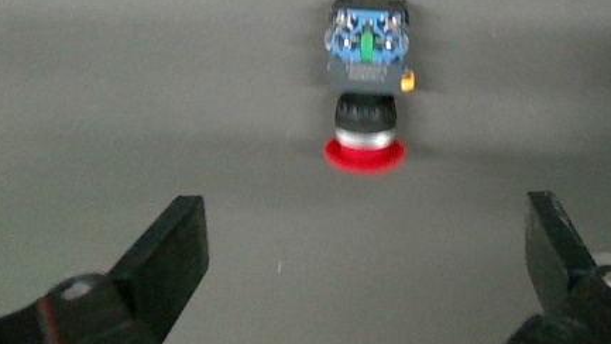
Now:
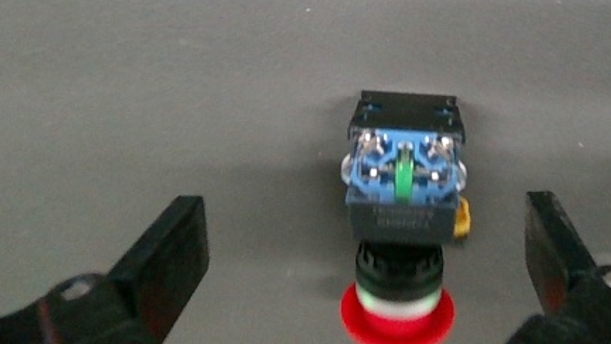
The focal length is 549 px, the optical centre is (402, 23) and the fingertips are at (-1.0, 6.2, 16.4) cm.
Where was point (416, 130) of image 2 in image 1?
[375, 10]
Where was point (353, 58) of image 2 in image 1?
out of view
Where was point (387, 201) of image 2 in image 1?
[355, 61]
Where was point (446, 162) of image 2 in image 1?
[395, 34]
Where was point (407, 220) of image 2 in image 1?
[369, 75]
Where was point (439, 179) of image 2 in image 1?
[391, 46]
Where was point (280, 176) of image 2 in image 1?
[280, 60]
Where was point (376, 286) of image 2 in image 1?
[349, 124]
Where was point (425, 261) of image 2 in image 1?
[383, 106]
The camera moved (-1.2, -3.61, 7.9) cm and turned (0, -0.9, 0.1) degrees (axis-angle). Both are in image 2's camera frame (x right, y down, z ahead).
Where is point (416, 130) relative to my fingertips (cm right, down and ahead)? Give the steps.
Same point in image 1: (375, 10)
Lens distortion: small
Corrected for the turn = (375, 10) rotated by (0, 0.9, -0.1) degrees = (384, 10)
Shift in y = 10 - 130 = -120 px
Pixels from centre = 10 - 23 = -13 px
Depth = (focal length × move down - pixels from centre × move ahead) / shift = (549 × (-3.61) - (-13) × 7.9) / (-120) = (-1981.89 - (-102.7)) / (-120) = -1879.19 / (-120) = 15.7 cm
Right of the camera = (x - centre x) × depth / focal length = (416 - 402) × 15.7 / 549 = 0.4 cm
Down from the camera = (y - centre y) × depth / focal length = (130 - 23) × 15.7 / 549 = 3.1 cm
From the fingertips = (right, down, depth) - fingertips = (0.4, 3.1, 15.7) - (-1.0, 6.2, 16.4) = (1.4, -3.1, -0.7) cm
Between the fingers? no
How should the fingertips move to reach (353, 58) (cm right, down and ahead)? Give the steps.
Same point in image 1: out of view, so can't triangulate
Estimated depth ≈ 18.2 cm
Right of the camera = (x - centre x) × depth / focal length = (353 - 402) × 18.2 / 549 = -1.6 cm
Down from the camera = (y - centre y) × depth / focal length = (58 - 23) × 18.2 / 549 = 1.2 cm
From the fingertips = (right, down, depth) - fingertips = (-1.6, 1.2, 18.2) - (-1.0, 6.2, 16.4) = (-0.6, -5.0, 1.8) cm
Between the fingers? no
